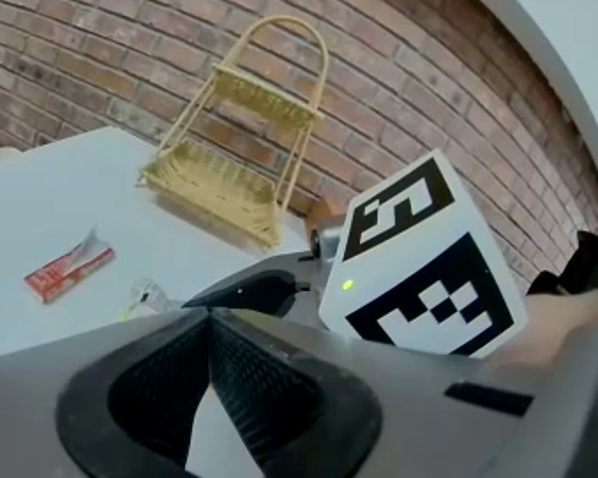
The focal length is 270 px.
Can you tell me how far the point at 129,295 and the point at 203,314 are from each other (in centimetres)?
15.9

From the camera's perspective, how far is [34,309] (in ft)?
0.45

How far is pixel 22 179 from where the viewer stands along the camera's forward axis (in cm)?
19.8

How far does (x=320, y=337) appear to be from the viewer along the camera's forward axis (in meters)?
0.10

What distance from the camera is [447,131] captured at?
2.112 ft

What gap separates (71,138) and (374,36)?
0.66m

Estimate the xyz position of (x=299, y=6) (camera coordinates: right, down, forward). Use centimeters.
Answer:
(3.7, -47.3, 43.9)

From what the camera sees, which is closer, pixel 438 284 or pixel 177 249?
pixel 438 284

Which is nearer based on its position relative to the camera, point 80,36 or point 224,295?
point 224,295

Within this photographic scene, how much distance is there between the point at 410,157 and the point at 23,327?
756 millimetres

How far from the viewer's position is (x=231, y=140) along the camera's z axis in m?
0.55

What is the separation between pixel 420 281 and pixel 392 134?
0.61m

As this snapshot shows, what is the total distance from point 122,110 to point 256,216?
1.320ft

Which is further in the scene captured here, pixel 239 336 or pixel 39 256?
pixel 39 256

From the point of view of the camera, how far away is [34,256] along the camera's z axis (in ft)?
0.53

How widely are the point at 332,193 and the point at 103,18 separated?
689 millimetres

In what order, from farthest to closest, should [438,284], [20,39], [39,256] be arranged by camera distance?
[20,39]
[39,256]
[438,284]

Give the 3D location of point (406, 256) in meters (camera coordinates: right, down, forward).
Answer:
(0.036, 0.006, 0.095)

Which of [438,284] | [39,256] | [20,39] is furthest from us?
[20,39]

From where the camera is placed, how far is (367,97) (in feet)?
1.86

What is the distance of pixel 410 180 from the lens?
133 mm

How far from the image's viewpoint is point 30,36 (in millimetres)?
299

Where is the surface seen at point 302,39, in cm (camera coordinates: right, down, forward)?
(3.5, -40.9, 47.7)
